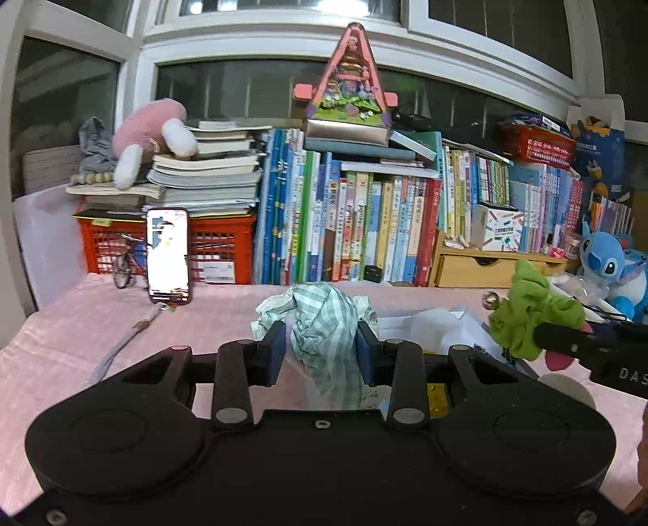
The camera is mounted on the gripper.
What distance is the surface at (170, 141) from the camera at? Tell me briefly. The depth is 449 mm.
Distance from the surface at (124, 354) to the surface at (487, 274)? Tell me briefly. Roughly 703 mm.
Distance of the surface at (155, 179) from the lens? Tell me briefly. It's about 459 mm away.
